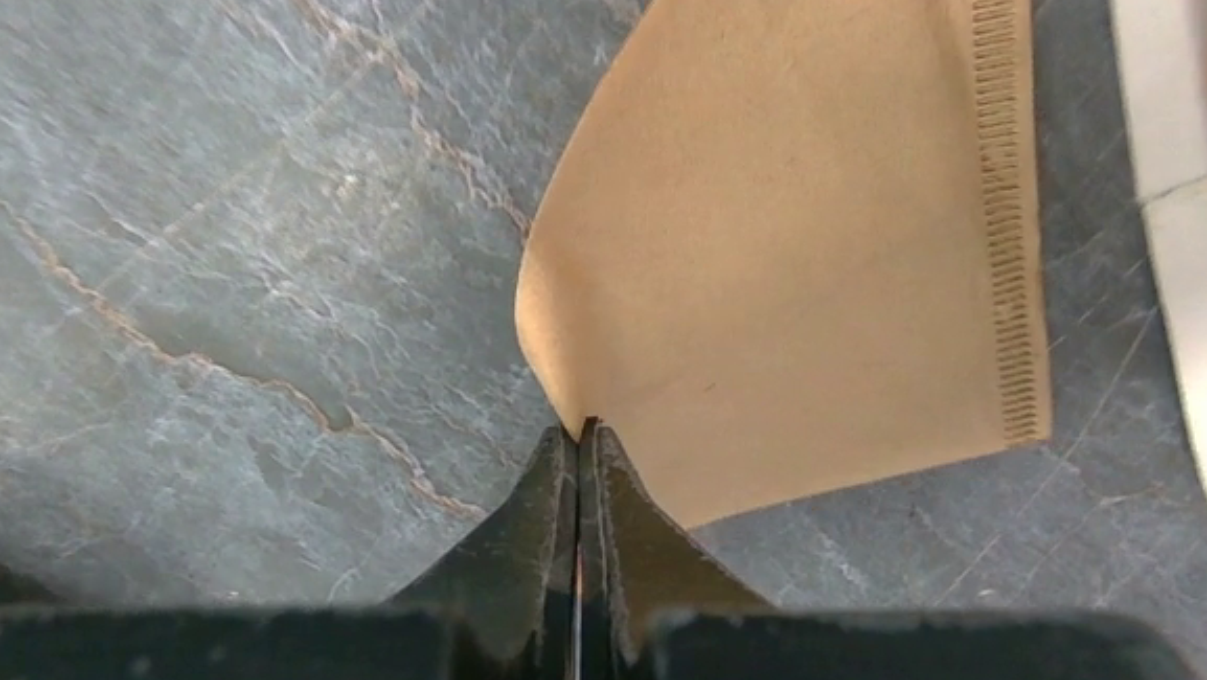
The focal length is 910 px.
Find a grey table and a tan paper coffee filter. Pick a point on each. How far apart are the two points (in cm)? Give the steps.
Grey table: pixel (21, 151), depth: about 13.9 cm
Tan paper coffee filter: pixel (795, 193), depth: about 14.9 cm
Offset across the image: about 12.2 cm
Depth offset = 14.9 - 13.9 = 1.0 cm
Distance = sqrt(offset across the image^2 + depth offset^2) = sqrt(12.2^2 + 1.0^2) = 12.2 cm
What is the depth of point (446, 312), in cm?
15.4
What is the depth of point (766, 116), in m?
0.143
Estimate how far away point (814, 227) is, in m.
0.151
